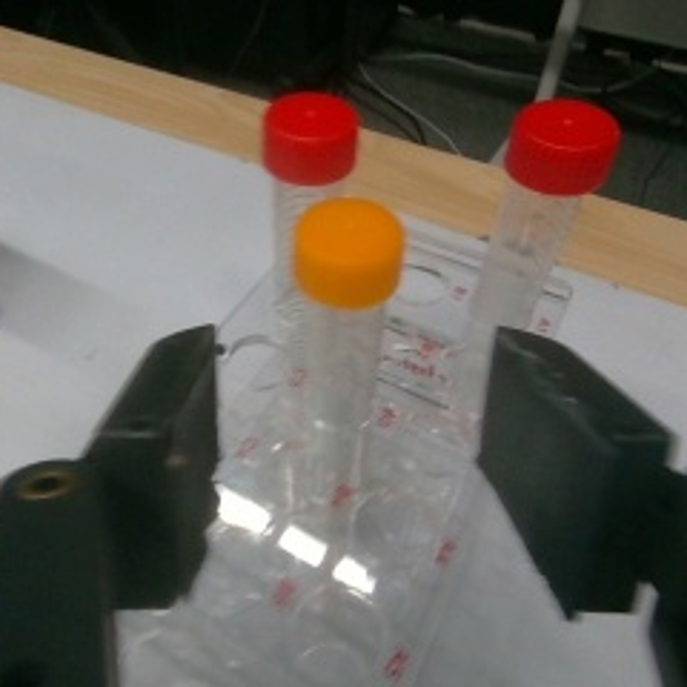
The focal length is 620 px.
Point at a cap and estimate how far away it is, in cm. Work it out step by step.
Location: (347, 244)
Endpoints: (293, 253), (402, 253)
Size in the image = 402 - 293 = 109 px
Real size ≈ 2.0 cm
Depth = focal length × real size / size in the image = 620 × 2.0 / 109 = 11.4 cm
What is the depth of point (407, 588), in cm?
12.1
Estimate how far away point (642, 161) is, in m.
1.457
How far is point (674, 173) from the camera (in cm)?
142.6
